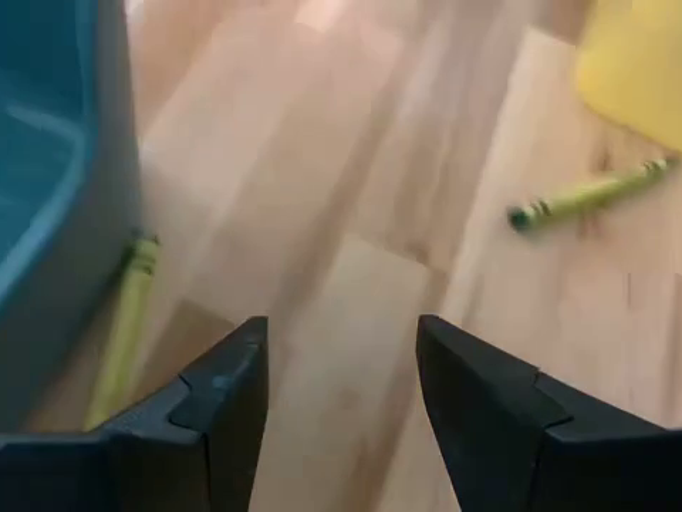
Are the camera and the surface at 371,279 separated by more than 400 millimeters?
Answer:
No.
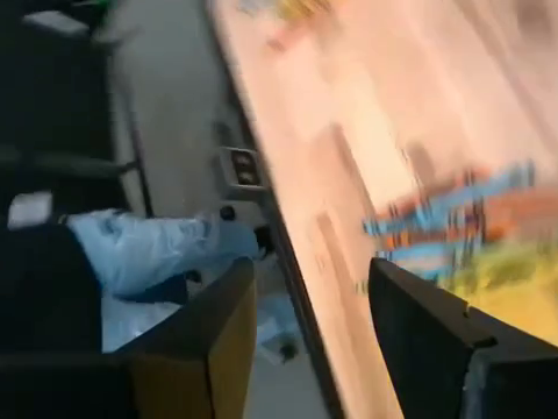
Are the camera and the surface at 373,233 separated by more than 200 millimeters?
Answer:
Yes.
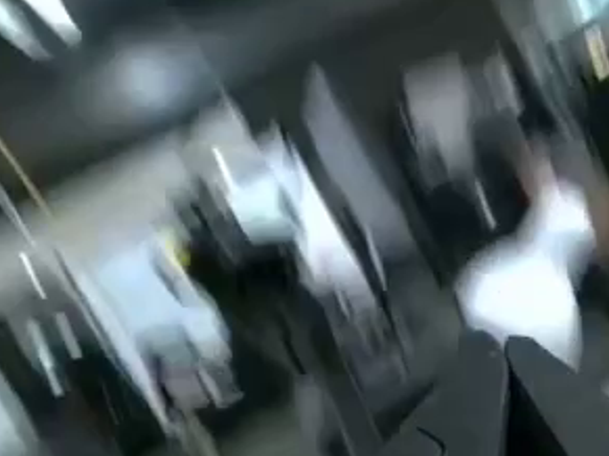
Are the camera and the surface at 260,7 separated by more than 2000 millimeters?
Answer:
Yes.
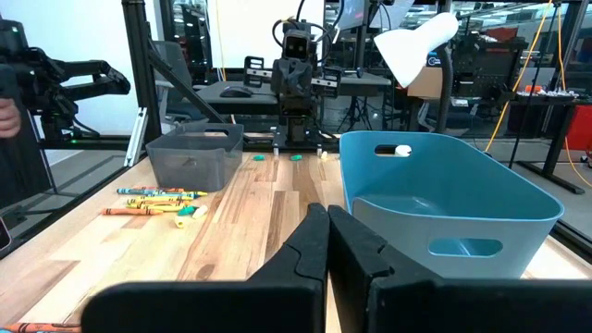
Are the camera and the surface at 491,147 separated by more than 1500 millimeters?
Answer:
Yes.
